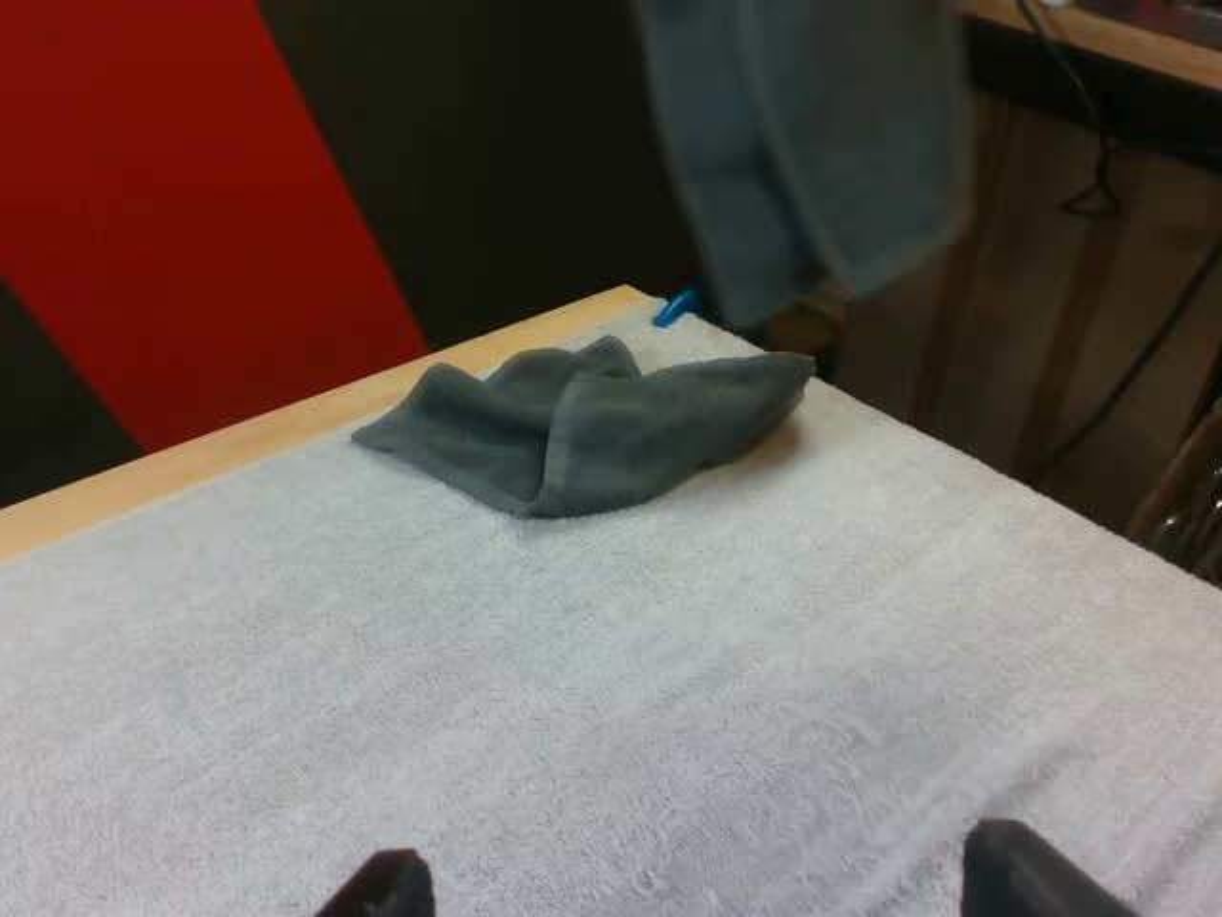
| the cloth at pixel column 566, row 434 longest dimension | 24.7 centimeters |
